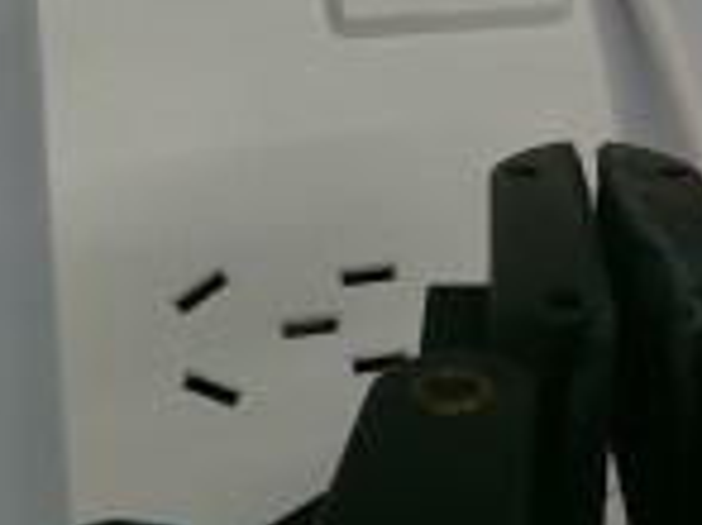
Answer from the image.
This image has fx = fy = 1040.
### In this picture, how far from the camera is the spot at [222, 341]? Round it. Say it as you would aloud.
fifteen centimetres

### From this vantage point, how far off is the spot at [150, 73]? Round it. Say it as you would aloud.
sixteen centimetres

### The spot at [169, 188] — depth? Round it. Say it as you would aloud.
fifteen centimetres

### Figure out the depth difference between the spot at [97, 484] and the closer spot at [393, 431]
Round it. Say it as you would aloud.
seven centimetres

### Find the distance between the spot at [250, 517] and the camera. Round it. Say it as you would aloud.
fourteen centimetres

### Tell me how far into the scene the spot at [303, 26] sits, measured from the camera. Round it. Say it as you would aloud.
sixteen centimetres

